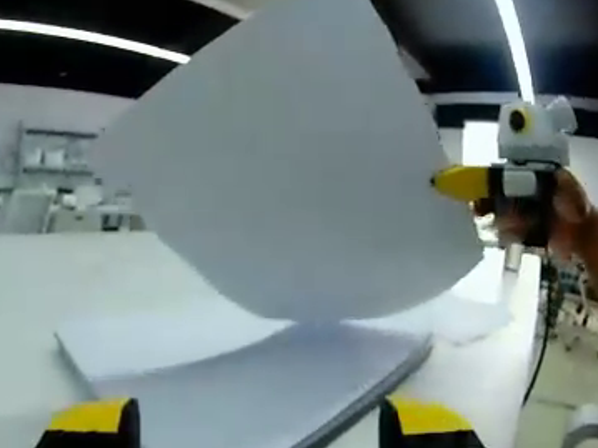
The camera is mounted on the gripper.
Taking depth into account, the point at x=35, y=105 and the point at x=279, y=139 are 547 cm apart.
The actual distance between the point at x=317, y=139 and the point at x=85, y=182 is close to 543 cm.
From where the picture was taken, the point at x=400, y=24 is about 324 cm away.
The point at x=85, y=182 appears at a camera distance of 459 cm.
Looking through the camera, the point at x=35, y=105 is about 385 cm away.
